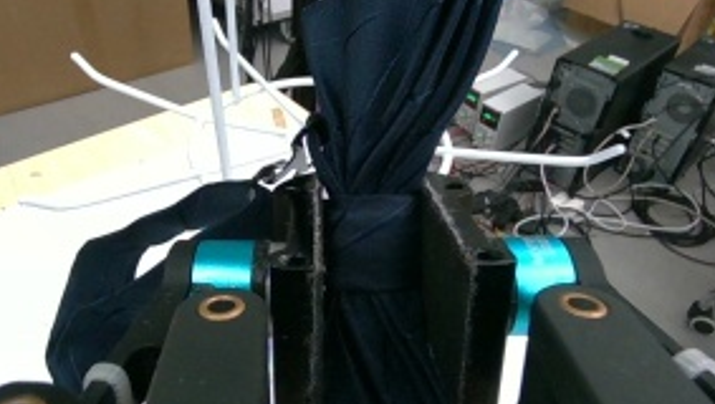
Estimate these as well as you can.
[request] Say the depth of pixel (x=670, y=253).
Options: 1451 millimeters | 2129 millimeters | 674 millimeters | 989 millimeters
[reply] 1451 millimeters
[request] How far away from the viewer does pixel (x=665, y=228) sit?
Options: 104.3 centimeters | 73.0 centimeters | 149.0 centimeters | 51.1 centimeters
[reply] 149.0 centimeters
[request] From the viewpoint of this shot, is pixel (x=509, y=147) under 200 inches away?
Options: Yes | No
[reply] Yes
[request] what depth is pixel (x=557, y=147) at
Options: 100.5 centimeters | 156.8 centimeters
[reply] 156.8 centimeters
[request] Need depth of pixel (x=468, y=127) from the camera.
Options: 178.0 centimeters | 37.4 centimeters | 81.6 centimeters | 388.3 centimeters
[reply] 178.0 centimeters
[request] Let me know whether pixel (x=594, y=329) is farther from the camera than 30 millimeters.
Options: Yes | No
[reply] Yes
